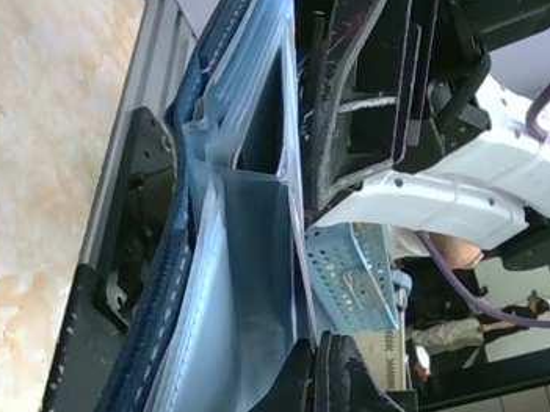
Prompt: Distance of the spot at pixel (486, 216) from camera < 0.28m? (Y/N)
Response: N

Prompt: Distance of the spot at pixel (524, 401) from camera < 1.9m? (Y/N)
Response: N

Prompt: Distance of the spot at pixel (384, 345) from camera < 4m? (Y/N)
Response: Y

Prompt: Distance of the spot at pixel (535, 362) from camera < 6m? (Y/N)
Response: Y

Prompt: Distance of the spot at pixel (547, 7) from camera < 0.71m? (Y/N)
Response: Y

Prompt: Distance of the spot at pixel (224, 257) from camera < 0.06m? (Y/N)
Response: N

